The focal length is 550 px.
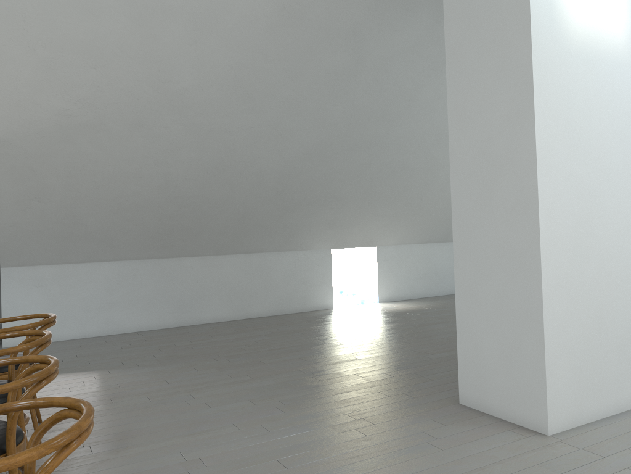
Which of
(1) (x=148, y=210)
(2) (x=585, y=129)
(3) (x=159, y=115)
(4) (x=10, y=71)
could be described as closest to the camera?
(2) (x=585, y=129)

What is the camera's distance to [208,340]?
6164 mm

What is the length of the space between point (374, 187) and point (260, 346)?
2.78 m

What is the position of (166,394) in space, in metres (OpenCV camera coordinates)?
(-1.14, 1.32, 4.17)

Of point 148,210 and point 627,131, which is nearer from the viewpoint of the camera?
point 627,131

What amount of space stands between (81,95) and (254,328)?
348cm

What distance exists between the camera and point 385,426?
10.9ft

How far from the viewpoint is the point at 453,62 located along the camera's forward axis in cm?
367

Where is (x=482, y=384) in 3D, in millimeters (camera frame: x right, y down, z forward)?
(1075, 1053, 3509)

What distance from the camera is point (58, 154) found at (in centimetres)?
519

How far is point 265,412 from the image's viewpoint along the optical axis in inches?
144

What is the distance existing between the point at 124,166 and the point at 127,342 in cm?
205

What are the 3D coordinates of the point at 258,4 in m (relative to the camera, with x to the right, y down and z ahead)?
(-0.48, -1.82, 4.60)

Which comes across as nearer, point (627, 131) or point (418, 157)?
point (627, 131)

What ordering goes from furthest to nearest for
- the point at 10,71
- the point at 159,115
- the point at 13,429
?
the point at 159,115 > the point at 10,71 > the point at 13,429

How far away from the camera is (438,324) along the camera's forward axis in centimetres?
668

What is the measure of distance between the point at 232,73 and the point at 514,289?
10.5ft

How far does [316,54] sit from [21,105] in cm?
265

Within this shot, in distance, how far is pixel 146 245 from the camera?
677 cm

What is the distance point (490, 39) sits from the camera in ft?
11.1

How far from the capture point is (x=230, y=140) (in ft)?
19.0

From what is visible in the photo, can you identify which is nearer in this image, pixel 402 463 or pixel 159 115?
pixel 402 463

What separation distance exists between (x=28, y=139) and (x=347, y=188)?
3.78 m
